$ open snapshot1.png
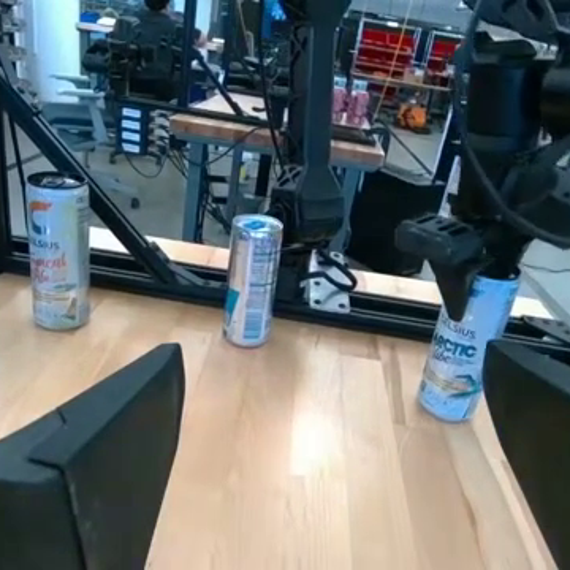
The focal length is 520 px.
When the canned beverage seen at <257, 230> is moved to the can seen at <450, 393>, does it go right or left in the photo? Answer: right
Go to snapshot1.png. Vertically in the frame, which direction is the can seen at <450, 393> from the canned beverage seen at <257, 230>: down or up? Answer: down
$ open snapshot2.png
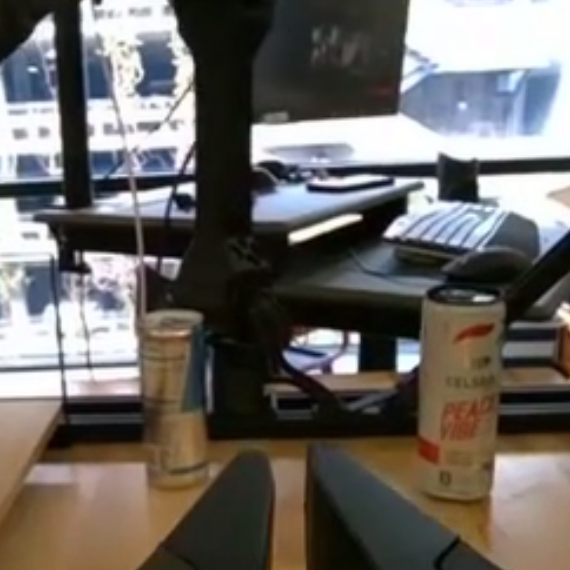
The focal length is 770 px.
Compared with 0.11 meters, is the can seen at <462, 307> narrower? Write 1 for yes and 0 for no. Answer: 1
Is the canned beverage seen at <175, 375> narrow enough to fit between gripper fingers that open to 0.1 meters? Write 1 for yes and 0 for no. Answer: 1
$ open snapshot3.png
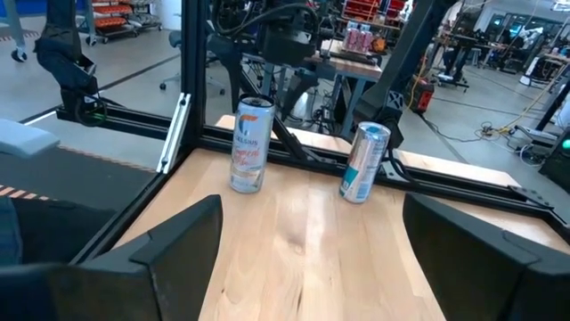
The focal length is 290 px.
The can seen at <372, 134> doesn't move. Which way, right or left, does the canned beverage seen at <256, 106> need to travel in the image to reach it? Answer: right
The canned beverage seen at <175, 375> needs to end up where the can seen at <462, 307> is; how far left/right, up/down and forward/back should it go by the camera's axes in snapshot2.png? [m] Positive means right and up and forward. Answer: +0.202, +0.049, -0.048
